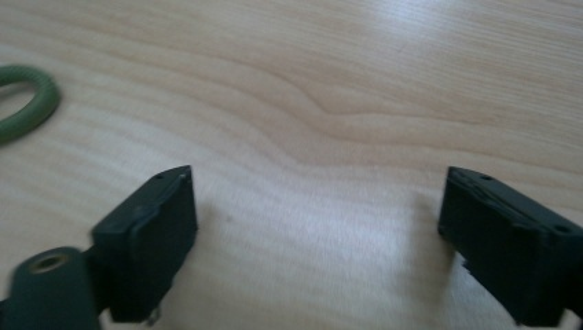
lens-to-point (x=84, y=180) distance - 11.0 cm.
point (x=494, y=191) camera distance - 7.1 cm.
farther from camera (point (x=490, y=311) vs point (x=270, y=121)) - Point (x=270, y=121).
